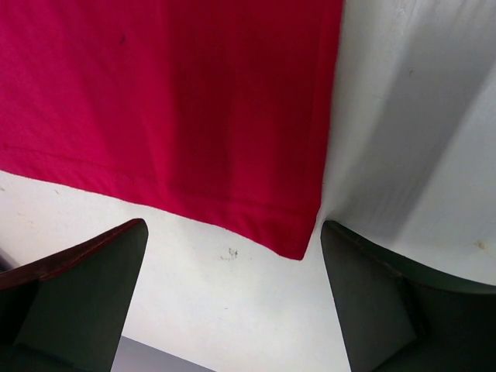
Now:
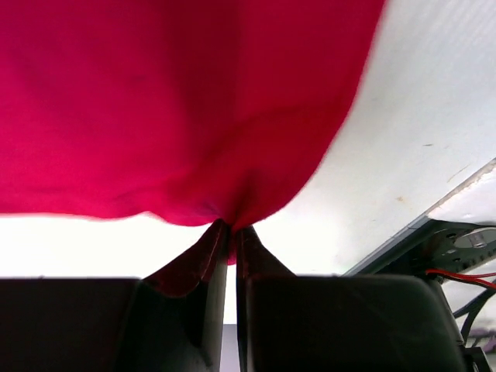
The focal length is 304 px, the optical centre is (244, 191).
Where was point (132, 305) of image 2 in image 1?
on the gripper
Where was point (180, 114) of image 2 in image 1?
[178, 89]
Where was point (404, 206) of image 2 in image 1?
[488, 260]
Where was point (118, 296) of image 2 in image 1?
on the gripper
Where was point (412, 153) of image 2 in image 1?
[482, 164]
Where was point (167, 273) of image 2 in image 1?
on the gripper
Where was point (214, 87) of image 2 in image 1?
[207, 57]
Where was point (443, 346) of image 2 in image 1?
on the gripper
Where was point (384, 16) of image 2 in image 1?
out of view
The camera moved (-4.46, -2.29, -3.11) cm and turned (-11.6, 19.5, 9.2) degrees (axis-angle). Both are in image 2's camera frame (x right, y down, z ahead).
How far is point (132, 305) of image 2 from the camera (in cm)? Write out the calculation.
Same point in image 1: it moves with the camera, so can't triangulate
Estimated depth ≈ 4.0 cm
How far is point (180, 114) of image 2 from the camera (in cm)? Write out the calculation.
Same point in image 1: (178, 89)
Lens distortion: small
With the camera's turn undone = (178, 89) rotated by (11.6, -19.5, -9.2) degrees = (14, 14)
Disparity in x = 14 − 180 = -166 px
Pixels from centre = 14 − 244 = -230 px
Depth = (focal length × move right − pixels from centre × move ahead) ÷ disparity = (304 × (-4.46) − (-230) × (-3.11)) ÷ (-166) = (-1355.84 − 715.3) ÷ (-166) = -2071.14 ÷ (-166) = 12.5 cm
